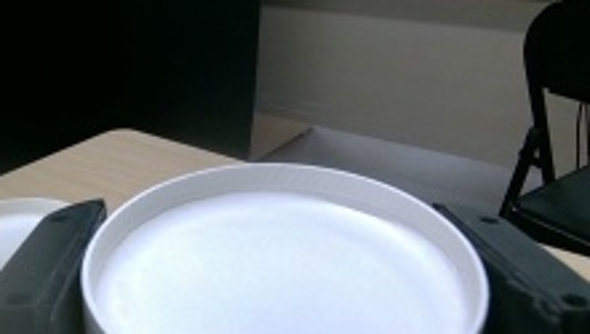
1. What's the range from the camera to the spot at (508, 199)? In metres, please. Roughly is fine.
1.1 metres.
2. between the spot at (292, 12) and the spot at (577, 233) which is further from camera
The spot at (292, 12).
3. Where along the depth axis is the spot at (367, 247), counting from the camera? In metres, please. Roughly is fine.
0.1 metres.
4. Give the 3D distance separating the spot at (497, 30) and the spot at (367, 247). In metres, please. Roughly is fine.
1.5 metres.
5. How far away does the spot at (497, 30) sit from the point where this was shot? In metres, please. Roughly is fine.
1.5 metres.
6. the depth at the spot at (473, 28)? In metres, please. Roughly is fine.
1.5 metres.
7. Estimate depth: the spot at (404, 17). In metres, please. Roughly is fine.
1.5 metres.
